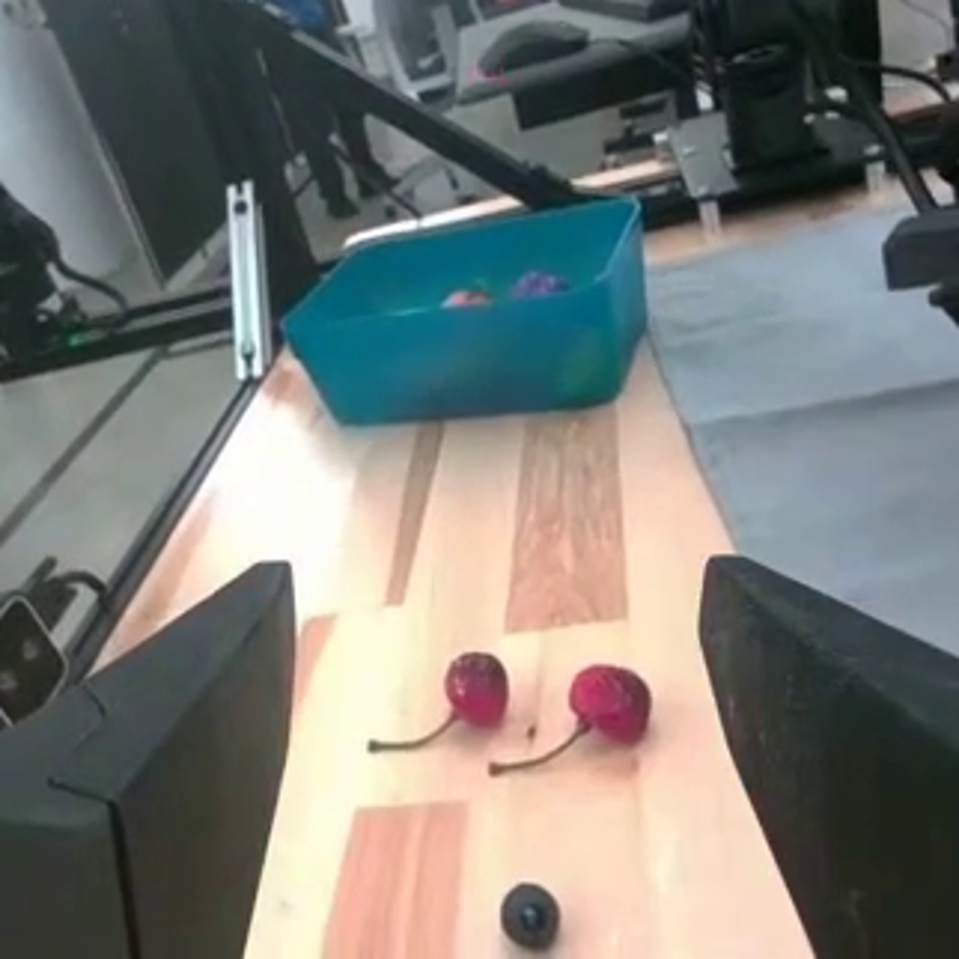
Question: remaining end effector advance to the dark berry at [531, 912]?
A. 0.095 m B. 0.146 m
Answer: A

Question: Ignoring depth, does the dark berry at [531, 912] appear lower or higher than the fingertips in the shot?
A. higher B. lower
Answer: B

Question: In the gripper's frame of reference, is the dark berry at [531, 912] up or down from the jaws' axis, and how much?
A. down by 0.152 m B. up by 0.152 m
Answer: A

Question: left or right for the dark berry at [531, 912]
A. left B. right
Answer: B

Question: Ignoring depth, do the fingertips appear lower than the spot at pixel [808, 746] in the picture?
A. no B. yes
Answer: A

